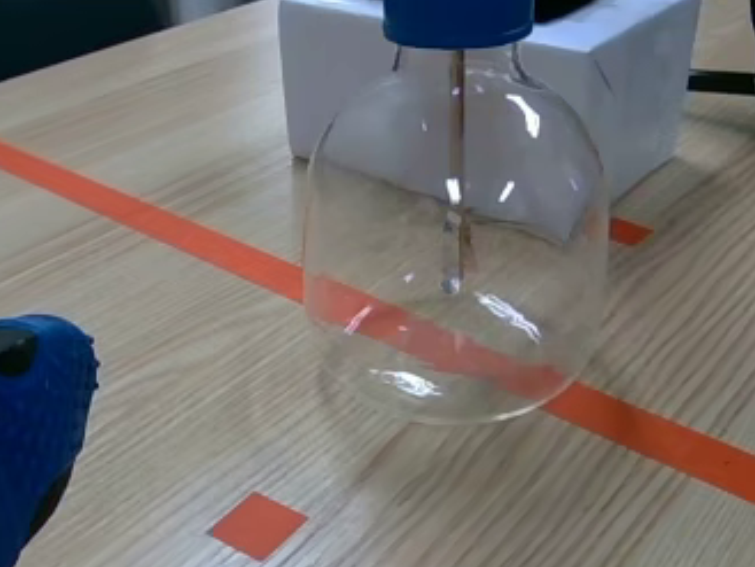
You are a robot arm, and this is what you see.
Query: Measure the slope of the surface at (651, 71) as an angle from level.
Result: about 88°
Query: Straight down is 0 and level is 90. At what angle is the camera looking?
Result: about 59°
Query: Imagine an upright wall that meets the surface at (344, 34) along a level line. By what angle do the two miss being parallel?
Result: about 1°
